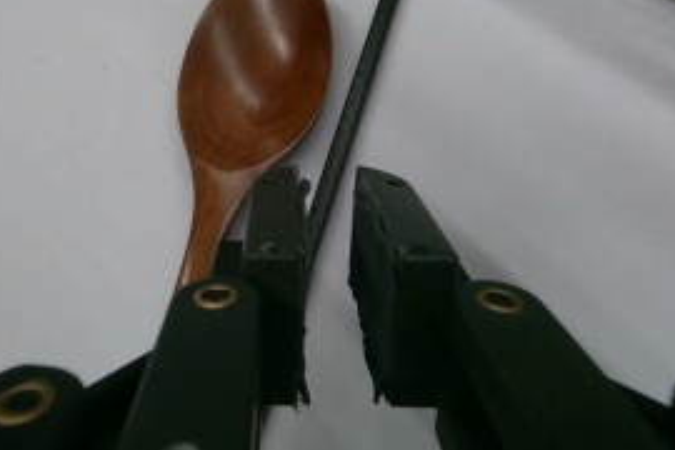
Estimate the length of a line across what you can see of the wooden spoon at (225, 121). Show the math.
True span ≈ 3.6 cm
Endpoints: (178, 121), (313, 121)
Apparent span = 313 - 178 = 135 px
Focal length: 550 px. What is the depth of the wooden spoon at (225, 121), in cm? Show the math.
Depth = focal length · true span / apparent span = 550 · 3.6 / 135 = 14.7 cm
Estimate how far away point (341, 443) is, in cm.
11.6
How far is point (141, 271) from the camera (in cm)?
13.9
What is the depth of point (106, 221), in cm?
14.7
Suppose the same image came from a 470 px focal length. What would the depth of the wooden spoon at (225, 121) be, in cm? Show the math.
Depth = focal length · true span / apparent span = 470 · 3.6 / 135 = 12.5 cm
